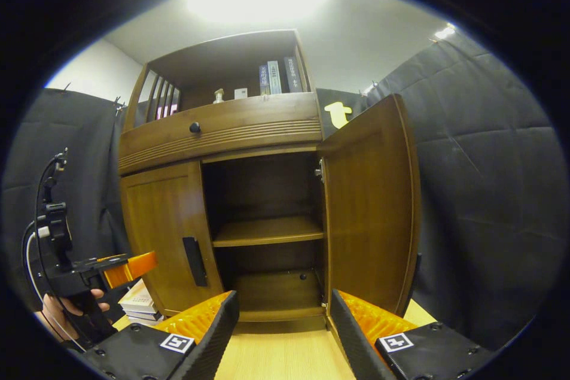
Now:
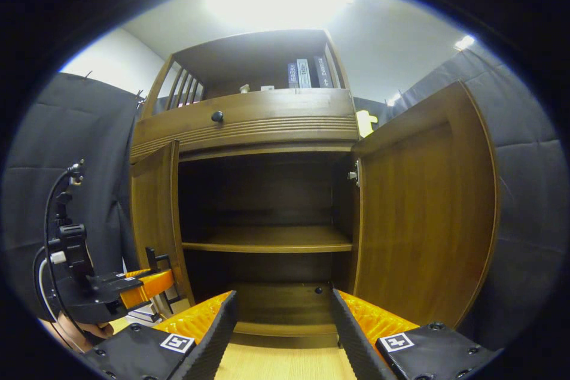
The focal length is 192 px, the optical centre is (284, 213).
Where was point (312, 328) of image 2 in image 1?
[301, 312]
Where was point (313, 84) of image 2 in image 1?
[283, 87]
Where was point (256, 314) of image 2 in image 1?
[249, 301]
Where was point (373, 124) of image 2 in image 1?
[347, 114]
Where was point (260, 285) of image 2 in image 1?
[249, 275]
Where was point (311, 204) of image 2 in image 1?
[289, 197]
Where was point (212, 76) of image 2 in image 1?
[187, 80]
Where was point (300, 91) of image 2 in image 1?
[269, 98]
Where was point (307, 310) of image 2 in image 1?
[294, 295]
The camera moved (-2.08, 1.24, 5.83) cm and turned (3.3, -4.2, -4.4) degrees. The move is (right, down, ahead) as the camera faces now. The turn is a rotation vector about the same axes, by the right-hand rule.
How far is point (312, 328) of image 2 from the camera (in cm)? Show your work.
In image 1: (301, 312)
Lens distortion: too large to triangulate
Depth ≈ 43.0 cm
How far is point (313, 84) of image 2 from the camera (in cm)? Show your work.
In image 1: (283, 87)
Lens distortion: too large to triangulate
Depth ≈ 46.4 cm
